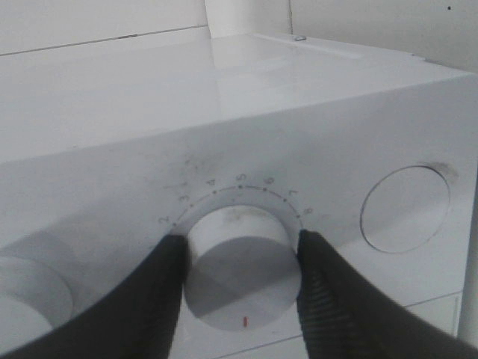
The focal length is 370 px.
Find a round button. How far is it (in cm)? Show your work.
Location: (405, 207)
Endpoints: (370, 244), (439, 175)
Apparent size = sqrt((439 - 370)^2 + (244 - 175)^2) = 98 px
Actual size: about 3.4 cm
Distance = focal length * actual size / apparent size = 370 * 3.4 / 98 = 12.8 cm
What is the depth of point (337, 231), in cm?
13.3
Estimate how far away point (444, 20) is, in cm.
16.2
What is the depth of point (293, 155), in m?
0.119
